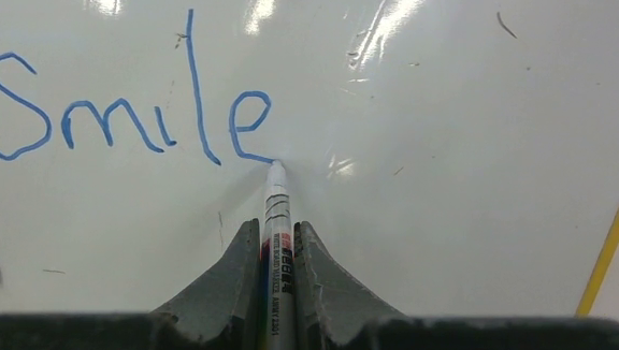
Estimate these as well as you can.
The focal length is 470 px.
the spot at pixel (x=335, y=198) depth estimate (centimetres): 22.0
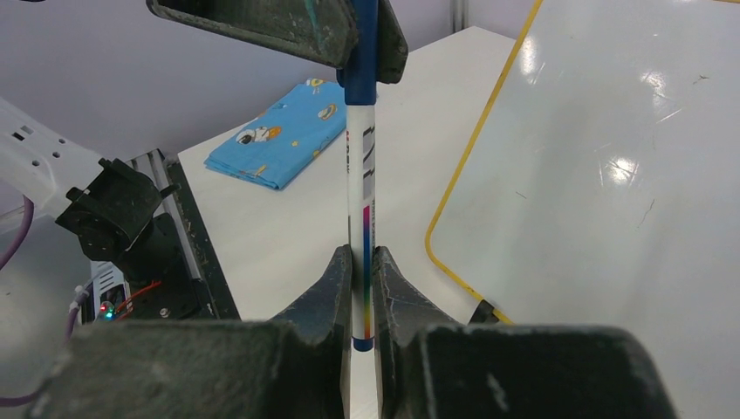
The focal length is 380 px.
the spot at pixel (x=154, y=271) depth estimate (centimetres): 45.3
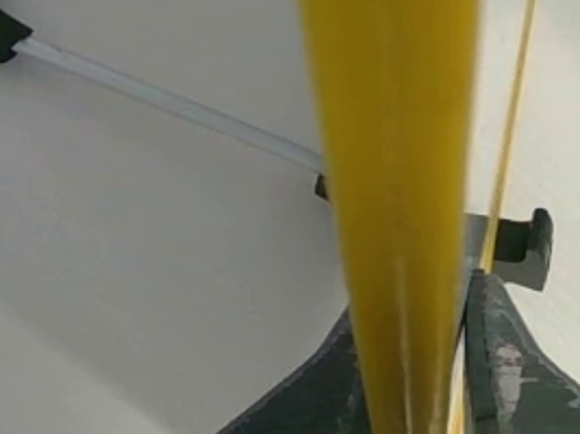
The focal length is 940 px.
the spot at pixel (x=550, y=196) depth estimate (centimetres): 30.5
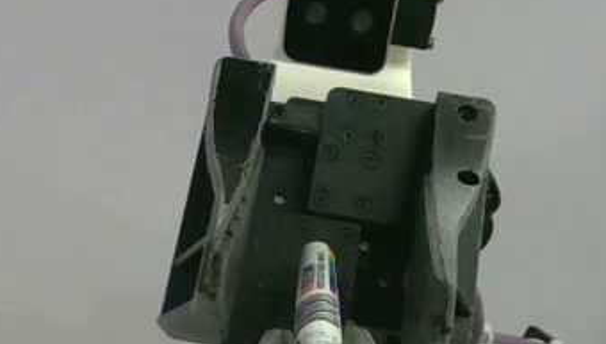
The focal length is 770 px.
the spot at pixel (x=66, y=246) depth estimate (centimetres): 80.8
